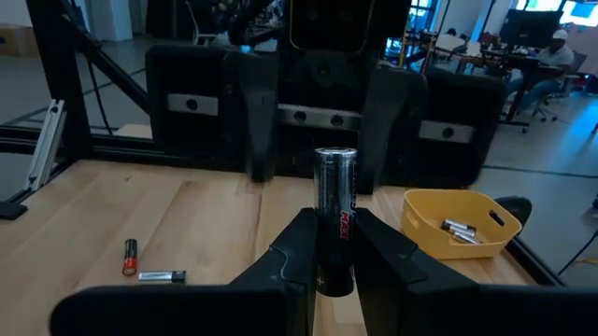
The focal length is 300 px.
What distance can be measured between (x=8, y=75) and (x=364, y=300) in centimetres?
504.7

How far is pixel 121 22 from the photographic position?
497.5 centimetres

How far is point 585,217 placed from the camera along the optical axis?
2.32 metres

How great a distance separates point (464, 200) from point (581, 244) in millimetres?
2221

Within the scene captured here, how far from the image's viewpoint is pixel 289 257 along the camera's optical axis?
0.07 metres

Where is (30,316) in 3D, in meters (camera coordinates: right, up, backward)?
(-0.258, -0.140, -0.287)

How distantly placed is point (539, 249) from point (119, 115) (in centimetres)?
336.9

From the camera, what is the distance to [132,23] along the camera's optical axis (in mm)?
5112

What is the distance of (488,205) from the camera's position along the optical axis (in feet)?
1.59

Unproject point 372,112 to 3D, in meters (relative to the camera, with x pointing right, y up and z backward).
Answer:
(0.031, 0.025, -0.133)

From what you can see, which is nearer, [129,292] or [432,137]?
[129,292]

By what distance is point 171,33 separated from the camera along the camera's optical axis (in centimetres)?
516.8

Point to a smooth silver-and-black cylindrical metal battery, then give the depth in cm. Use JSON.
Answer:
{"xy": [335, 202], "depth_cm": 9.7}

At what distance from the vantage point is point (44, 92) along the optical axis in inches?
126.06

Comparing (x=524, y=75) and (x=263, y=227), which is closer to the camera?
(x=263, y=227)

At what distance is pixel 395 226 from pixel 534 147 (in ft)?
13.38

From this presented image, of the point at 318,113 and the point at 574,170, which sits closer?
the point at 318,113

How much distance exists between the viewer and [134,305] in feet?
0.12
